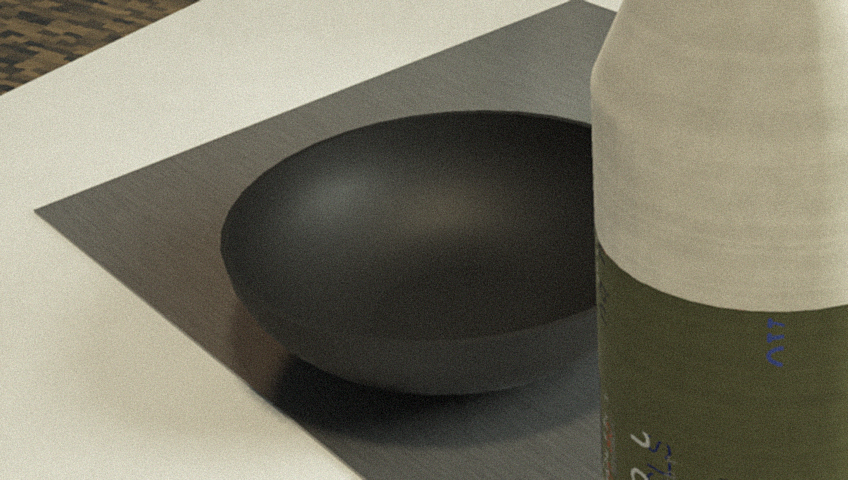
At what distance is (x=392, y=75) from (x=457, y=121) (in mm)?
168

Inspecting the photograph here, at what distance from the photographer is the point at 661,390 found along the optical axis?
0.32 metres

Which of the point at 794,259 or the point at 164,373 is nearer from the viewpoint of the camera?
the point at 794,259

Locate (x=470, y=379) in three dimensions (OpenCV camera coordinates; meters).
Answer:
(0.016, 0.047, 0.490)

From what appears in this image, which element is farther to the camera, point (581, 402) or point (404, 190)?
point (404, 190)

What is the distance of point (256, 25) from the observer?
87.0 centimetres

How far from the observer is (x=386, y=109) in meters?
0.75

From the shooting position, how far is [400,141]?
2.055 ft

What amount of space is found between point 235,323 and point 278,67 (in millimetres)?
258

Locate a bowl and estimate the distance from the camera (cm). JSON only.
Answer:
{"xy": [426, 251], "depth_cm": 61.5}

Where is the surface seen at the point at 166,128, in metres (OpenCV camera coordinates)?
(-0.133, -0.057, 0.758)

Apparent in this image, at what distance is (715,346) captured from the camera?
309 millimetres

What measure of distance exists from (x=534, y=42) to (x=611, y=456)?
482mm

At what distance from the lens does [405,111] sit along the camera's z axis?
2.451 ft

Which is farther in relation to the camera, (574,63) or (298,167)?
(574,63)

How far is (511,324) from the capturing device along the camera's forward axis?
1.856ft

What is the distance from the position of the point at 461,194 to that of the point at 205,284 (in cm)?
11.5

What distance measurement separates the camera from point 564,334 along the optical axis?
48.5 cm
